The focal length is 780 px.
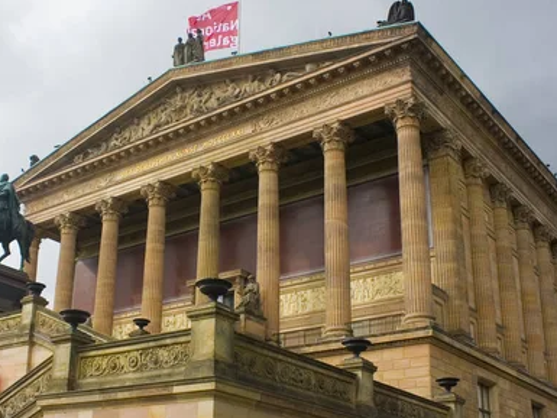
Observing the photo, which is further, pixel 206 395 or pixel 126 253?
pixel 126 253

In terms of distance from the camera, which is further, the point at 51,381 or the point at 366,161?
the point at 366,161

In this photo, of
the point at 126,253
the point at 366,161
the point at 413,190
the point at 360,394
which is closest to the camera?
the point at 360,394

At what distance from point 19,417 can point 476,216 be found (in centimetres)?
2367

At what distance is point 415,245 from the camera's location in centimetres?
2965

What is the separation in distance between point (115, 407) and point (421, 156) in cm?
2068

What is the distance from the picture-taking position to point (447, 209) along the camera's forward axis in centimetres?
3217

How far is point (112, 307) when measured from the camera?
4014 cm

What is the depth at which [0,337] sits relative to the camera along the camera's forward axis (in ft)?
81.7

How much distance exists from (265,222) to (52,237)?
18585 mm

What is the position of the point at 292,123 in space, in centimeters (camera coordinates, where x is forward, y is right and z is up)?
(3496, 63, 380)

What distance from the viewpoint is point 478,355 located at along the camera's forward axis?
98.5 ft

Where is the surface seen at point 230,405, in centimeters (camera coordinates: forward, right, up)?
(1364, -84, -345)

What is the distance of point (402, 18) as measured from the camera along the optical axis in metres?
32.8

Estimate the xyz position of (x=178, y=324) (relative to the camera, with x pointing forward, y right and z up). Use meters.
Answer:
(40.19, -5.18, -6.01)

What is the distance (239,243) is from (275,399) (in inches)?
1035

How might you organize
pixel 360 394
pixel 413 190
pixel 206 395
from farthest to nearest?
pixel 413 190, pixel 360 394, pixel 206 395

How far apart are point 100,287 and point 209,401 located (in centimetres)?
2798

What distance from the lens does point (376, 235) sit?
3514cm

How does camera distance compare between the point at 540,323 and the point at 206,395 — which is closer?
the point at 206,395

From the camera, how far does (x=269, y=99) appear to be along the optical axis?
35593 millimetres

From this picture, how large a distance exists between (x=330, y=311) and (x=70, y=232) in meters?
19.4

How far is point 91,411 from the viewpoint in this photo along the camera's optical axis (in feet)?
48.5
